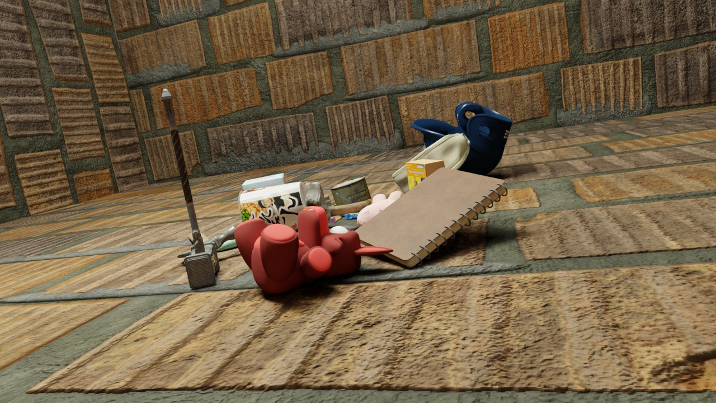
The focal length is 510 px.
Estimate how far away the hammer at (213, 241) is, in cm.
113.6
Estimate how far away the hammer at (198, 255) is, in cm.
85.6
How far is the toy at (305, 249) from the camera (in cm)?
76.9
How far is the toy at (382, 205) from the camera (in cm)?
104.9
